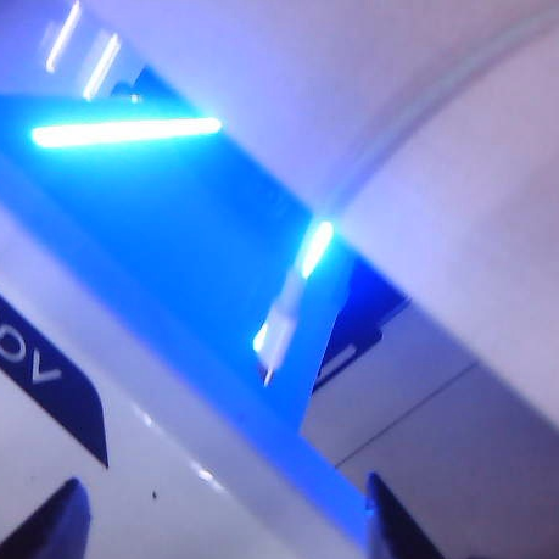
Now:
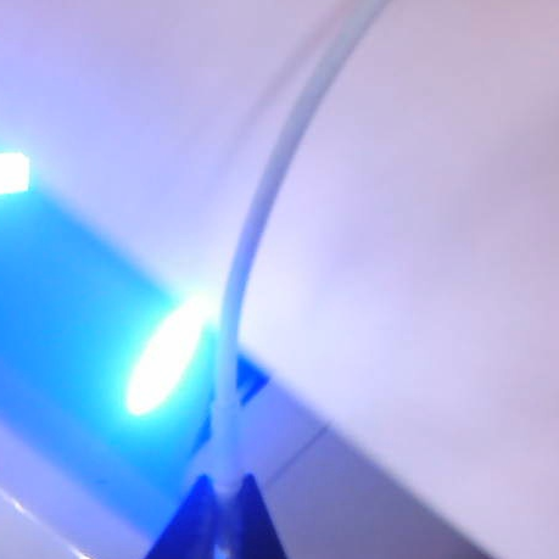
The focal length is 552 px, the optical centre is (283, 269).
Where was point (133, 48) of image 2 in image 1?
out of view
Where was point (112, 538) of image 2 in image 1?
[246, 473]
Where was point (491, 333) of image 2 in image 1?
out of view
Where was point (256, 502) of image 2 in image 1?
on the gripper
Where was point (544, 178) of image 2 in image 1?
out of view
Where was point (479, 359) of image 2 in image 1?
out of view
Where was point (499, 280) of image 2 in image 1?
out of view
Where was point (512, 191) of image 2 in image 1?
out of view
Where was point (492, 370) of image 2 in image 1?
out of view
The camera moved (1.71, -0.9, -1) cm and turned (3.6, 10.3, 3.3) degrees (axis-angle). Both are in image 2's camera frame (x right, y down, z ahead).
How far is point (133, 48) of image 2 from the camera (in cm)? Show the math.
In image 1: out of view, so can't triangulate
Depth by eye ≈ 12.7 cm
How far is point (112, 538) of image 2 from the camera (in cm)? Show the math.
In image 1: (246, 473)
Lens distortion: small
Without the rotation = (246, 473) rotated by (-3.6, -10.3, -3.3) degrees = (155, 525)
Parallax in x = 155 - 112 = 43 px
Pixels from centre = 155 - 283 = -128 px
Depth = (focal length · move right - pixels from centre · move ahead) / parallax = (552 · 1.71 - (-128) · (-1)) / 43 = (943.92 - 128) / 43 = 815.92 / 43 = 19.0 cm
